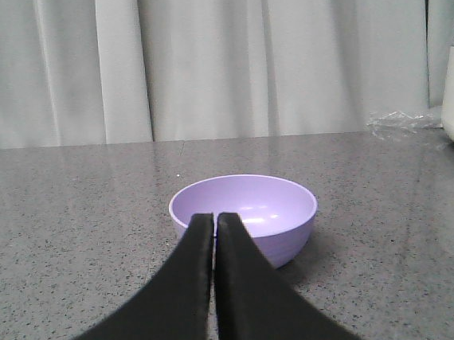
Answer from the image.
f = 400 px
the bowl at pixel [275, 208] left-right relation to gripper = right
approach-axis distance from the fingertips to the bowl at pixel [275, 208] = 0.25 meters
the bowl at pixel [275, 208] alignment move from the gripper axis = right by 0.06 meters, down by 0.13 meters
